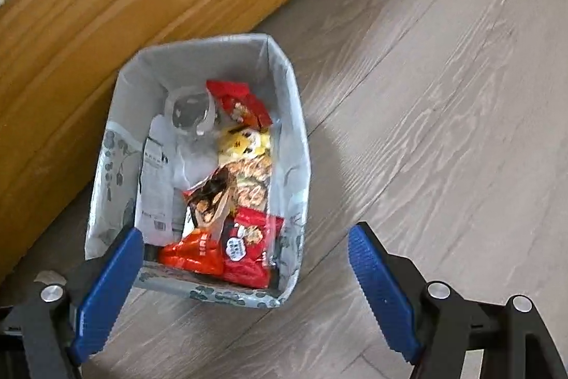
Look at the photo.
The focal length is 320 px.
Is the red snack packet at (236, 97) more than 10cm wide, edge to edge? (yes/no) No.
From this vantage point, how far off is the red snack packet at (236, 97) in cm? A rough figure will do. The red snack packet at (236, 97) sits about 44cm away.
